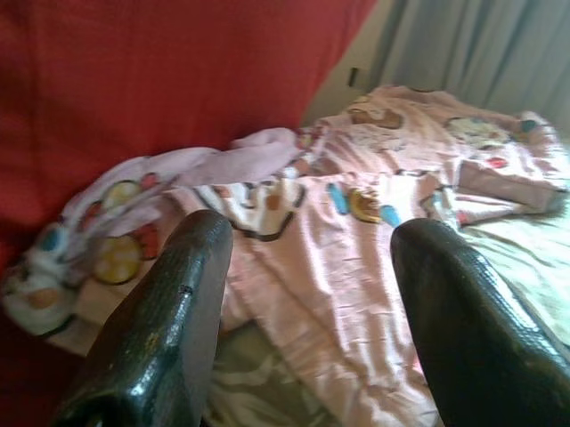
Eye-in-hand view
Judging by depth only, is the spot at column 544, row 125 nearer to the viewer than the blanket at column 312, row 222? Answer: No.
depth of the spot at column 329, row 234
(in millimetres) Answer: Maybe 489 mm.
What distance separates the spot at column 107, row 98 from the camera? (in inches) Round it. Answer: Depth: 17 in.
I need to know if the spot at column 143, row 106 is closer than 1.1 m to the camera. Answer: Yes.
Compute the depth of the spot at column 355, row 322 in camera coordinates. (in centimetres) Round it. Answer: It's roughly 43 cm from the lens.
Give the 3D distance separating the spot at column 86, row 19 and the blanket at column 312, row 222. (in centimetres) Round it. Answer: ~33 cm
